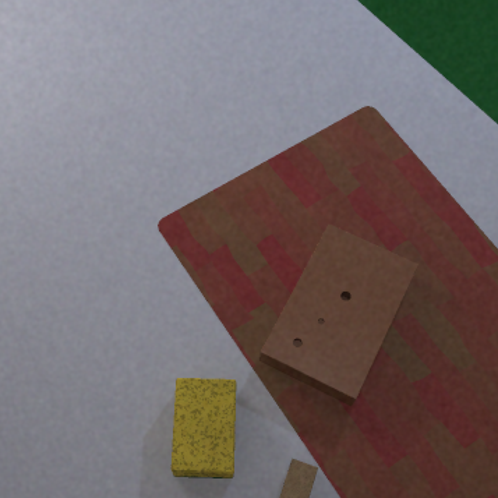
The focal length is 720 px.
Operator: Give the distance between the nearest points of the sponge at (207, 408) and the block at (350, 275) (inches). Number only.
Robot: 1.7
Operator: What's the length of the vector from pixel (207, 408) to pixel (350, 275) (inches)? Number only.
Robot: 8.9
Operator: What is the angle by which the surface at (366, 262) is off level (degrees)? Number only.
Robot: 0
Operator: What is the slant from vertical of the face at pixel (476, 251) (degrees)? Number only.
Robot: 90
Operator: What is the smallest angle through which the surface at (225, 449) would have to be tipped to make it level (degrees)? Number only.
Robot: 1
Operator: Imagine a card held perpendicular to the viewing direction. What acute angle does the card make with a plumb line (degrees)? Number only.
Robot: 64
